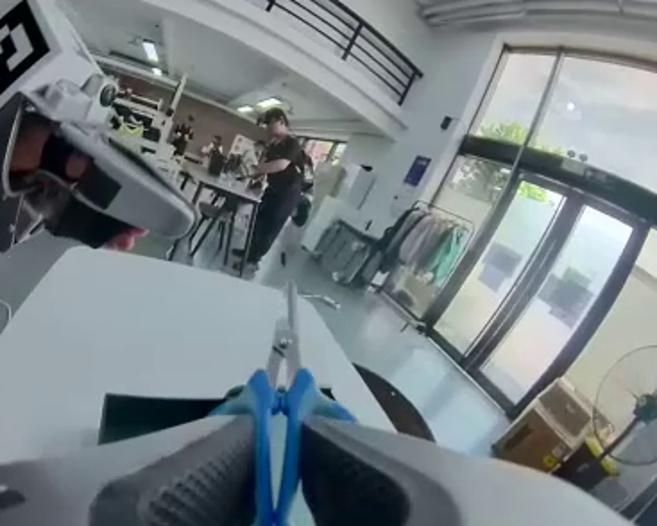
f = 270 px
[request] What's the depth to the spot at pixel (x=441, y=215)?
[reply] roughly 3.887 meters
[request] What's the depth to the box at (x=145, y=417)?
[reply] roughly 0.205 meters
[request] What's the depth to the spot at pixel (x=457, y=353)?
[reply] roughly 3.444 meters
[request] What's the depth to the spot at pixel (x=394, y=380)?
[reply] roughly 2.327 meters
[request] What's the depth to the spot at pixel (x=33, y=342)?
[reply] roughly 0.199 meters
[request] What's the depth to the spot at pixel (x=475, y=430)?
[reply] roughly 2.145 meters
